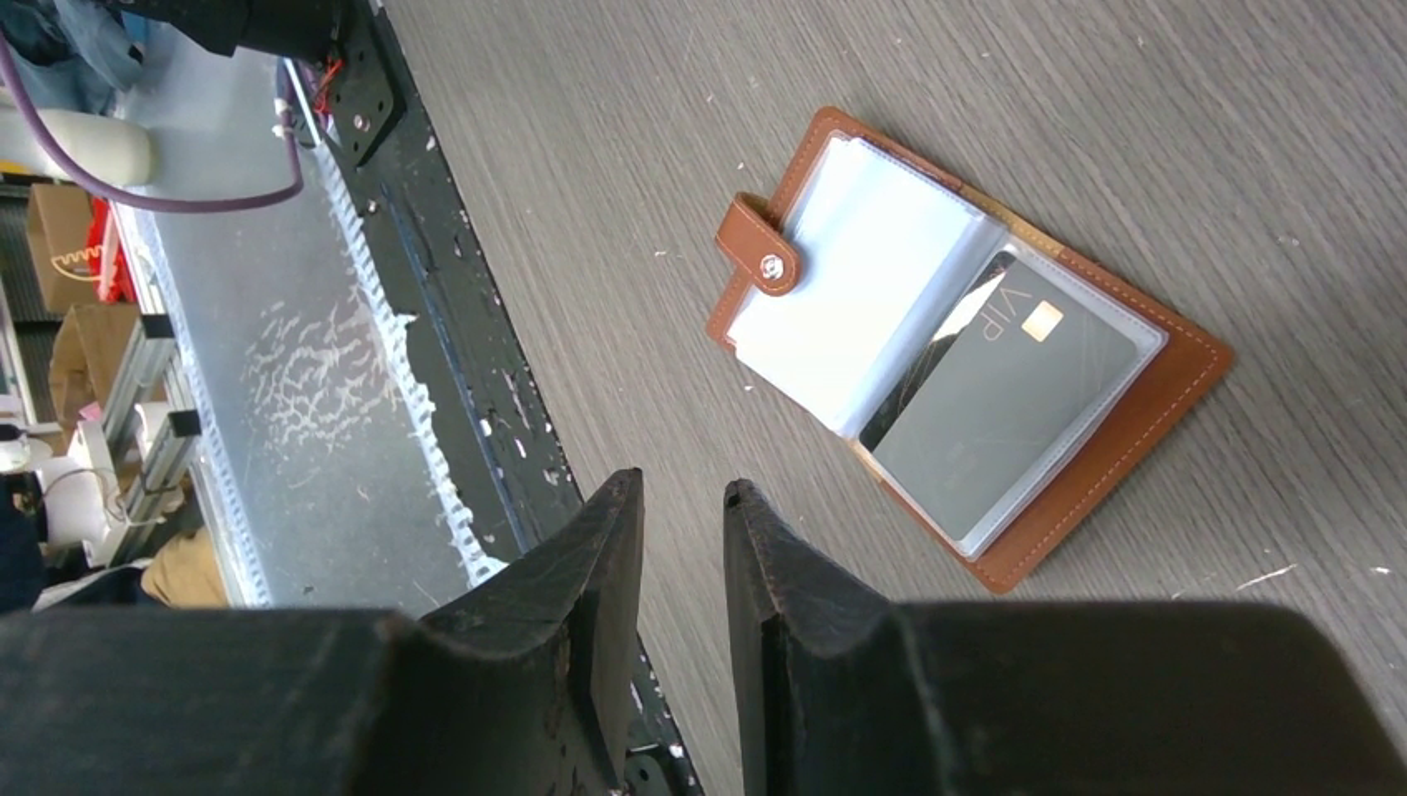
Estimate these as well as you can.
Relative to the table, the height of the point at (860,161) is two centimetres.
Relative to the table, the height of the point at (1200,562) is zero centimetres.
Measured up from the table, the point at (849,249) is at two centimetres.
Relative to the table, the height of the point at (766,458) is zero centimetres.
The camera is twenty-six centimetres above the table.
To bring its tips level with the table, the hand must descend fifteen centimetres.
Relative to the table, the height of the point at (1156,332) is two centimetres.
